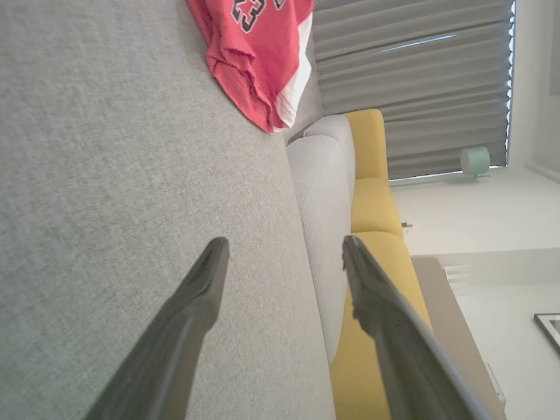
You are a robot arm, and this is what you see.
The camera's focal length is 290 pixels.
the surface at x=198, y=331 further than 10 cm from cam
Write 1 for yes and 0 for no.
0

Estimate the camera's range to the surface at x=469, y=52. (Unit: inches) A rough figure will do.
121

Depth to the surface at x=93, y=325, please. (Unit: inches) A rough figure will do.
5

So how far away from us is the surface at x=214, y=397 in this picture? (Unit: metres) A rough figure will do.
0.18

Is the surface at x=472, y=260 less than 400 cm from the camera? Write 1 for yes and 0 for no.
1

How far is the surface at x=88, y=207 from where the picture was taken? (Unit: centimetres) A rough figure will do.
12

